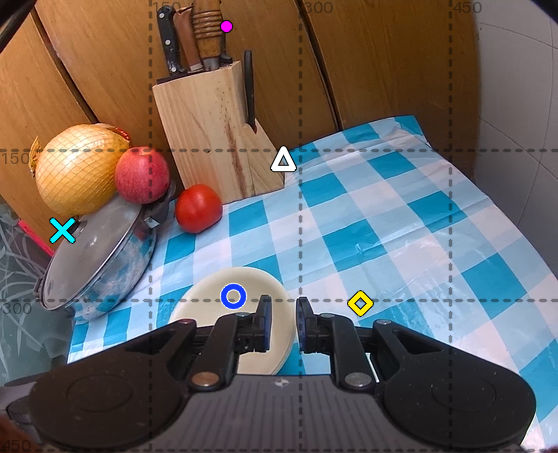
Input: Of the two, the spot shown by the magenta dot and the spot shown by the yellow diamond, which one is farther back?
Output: spot shown by the magenta dot
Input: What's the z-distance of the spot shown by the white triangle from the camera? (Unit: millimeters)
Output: 440
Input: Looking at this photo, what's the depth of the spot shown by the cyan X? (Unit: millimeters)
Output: 305
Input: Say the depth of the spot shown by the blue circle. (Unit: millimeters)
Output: 227
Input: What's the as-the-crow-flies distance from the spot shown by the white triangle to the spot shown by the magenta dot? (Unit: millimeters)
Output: 251
